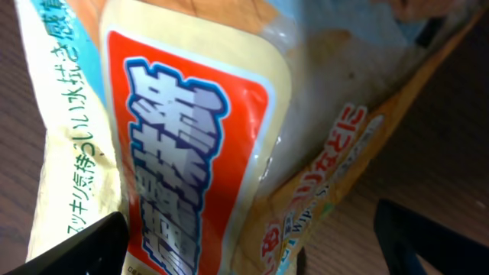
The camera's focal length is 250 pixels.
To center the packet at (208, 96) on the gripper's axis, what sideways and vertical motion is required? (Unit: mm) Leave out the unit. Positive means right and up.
[-7, 57]

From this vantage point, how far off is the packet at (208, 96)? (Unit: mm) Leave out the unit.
53

